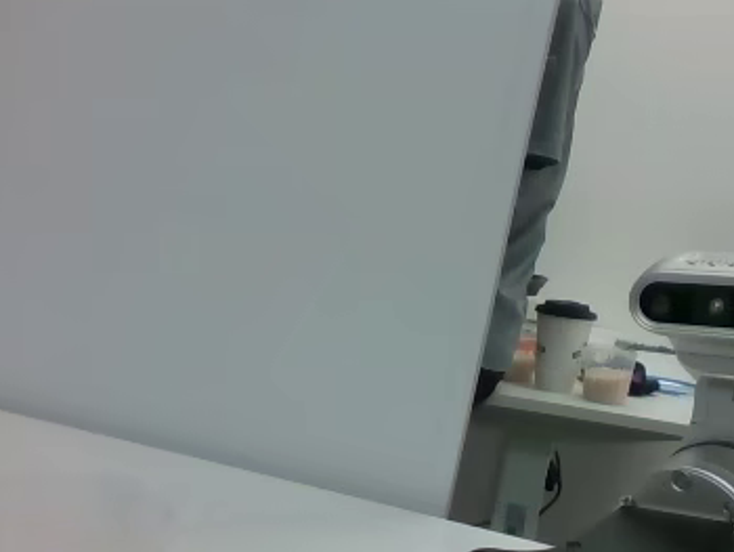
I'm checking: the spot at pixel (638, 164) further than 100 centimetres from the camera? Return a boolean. True
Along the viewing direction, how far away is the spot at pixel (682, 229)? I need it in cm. About 215.9 centimetres
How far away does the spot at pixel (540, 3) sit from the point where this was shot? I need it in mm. About 815 millimetres
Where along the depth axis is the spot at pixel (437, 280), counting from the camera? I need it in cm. About 83.9 centimetres
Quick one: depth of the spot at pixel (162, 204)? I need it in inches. About 34.4 inches
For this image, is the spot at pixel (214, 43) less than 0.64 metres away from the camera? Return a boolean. False
